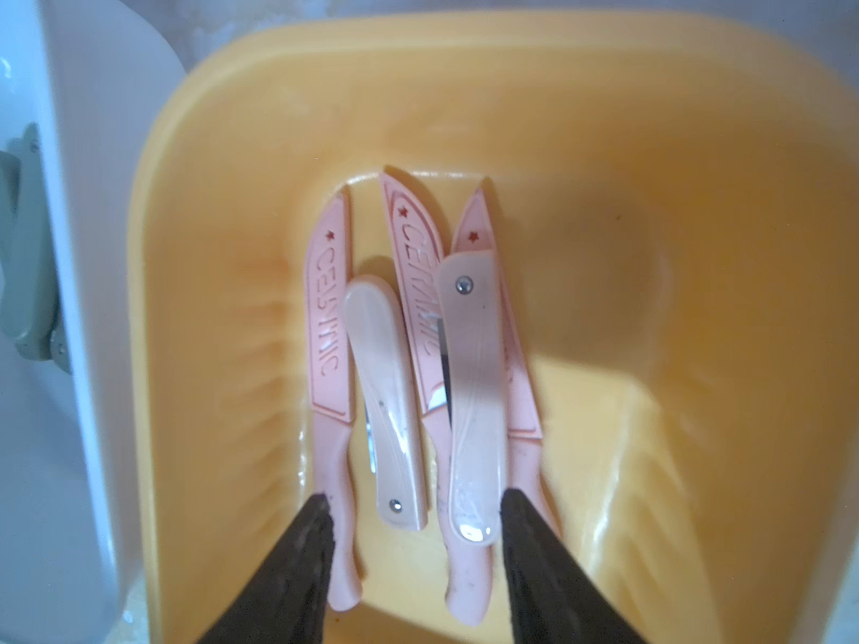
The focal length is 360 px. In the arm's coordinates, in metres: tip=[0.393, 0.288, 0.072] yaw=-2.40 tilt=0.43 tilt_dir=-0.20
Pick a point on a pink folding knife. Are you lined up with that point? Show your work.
Pink folding knife: at (472, 389)
Going straight down, the gripper lands at: (446, 435)
Offset right in the picture: about 0.010 m
Offset up in the picture: about 0.020 m
Picture right, in the arm's axes = (cos(yaw), sin(yaw)) = (cos(-2.40), sin(-2.40)) = (-0.737, -0.675)
Picture up, in the arm's axes = (-sin(yaw), cos(yaw)) = (0.675, -0.737)
Move = offset right * picture right + offset up * picture up = 0.010 * (-0.737, -0.675) + 0.020 * (0.675, -0.737) = (0.006, -0.021) m
New position = tip + move = (0.393, 0.288) + (0.006, -0.021) = (0.399, 0.267) m
Distance to move = sqrt(0.006^2 + (-0.021)^2) = 0.022 m
Lined up (within 0.02 m)? 0.022 >= 0.02, so no
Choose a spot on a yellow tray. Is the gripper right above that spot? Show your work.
Yellow tray: at (561, 56)
Going straight down, the gripper lands at: (446, 435)
Offset right in the picture: about 0.032 m
Offset up in the picture: about 0.103 m
Picture right, in the arm's axes = (cos(yaw), sin(yaw)) = (cos(-2.40), sin(-2.40)) = (-0.737, -0.675)
Picture up, in the arm's axes = (-sin(yaw), cos(yaw)) = (0.675, -0.737)
Move = offset right * picture right + offset up * picture up = 0.032 * (-0.737, -0.675) + 0.103 * (0.675, -0.737) = (0.046, -0.098) m
New position = tip + move = (0.393, 0.288) + (0.046, -0.098) = (0.439, 0.190) m
Distance to move = sqrt(0.046^2 + (-0.098)^2) = 0.108 m
Lined up (within 0.02 m)? 0.108 >= 0.02, so no
